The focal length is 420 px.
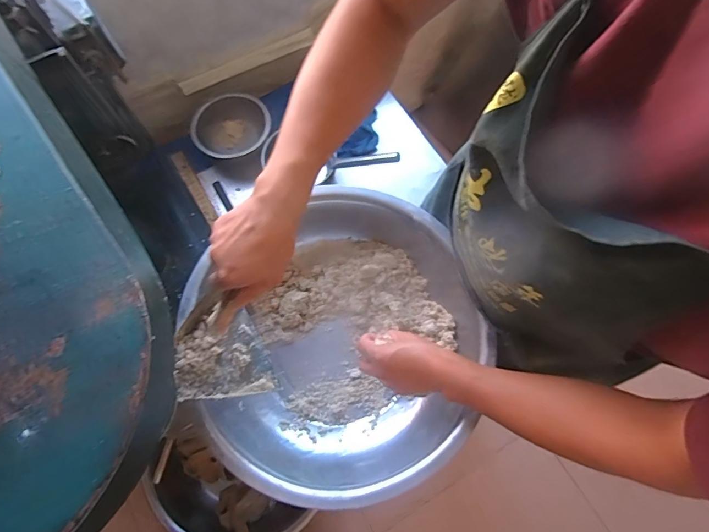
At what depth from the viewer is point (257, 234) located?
41.1cm

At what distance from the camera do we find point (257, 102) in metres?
1.001

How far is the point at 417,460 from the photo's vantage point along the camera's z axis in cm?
56.7

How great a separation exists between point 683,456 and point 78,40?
2.772ft

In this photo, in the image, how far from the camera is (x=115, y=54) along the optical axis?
65.4 centimetres

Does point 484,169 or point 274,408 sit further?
point 274,408

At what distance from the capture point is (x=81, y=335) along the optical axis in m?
0.274

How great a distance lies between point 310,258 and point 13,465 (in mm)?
523

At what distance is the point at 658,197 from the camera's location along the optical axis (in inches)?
9.52

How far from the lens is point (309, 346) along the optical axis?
0.714 meters

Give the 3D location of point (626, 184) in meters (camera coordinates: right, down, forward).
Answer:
(0.158, -0.047, 0.252)

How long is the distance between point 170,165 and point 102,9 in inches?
13.02

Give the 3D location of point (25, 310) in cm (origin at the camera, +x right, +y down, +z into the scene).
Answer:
(-22.0, 3.0, 27.6)

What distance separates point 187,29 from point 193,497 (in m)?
1.208

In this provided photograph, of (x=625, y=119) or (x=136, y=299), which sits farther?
(x=136, y=299)

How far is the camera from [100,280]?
28.7 cm

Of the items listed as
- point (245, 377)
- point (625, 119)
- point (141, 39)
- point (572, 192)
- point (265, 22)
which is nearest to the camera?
point (625, 119)

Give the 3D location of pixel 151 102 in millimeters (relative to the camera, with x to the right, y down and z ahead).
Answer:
(-471, -378, 972)

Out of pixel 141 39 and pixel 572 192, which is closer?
pixel 572 192

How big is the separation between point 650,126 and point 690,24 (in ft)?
0.156

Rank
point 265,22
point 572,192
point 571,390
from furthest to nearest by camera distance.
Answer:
point 265,22, point 571,390, point 572,192

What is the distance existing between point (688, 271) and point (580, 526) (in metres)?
1.630

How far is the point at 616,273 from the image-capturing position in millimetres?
286
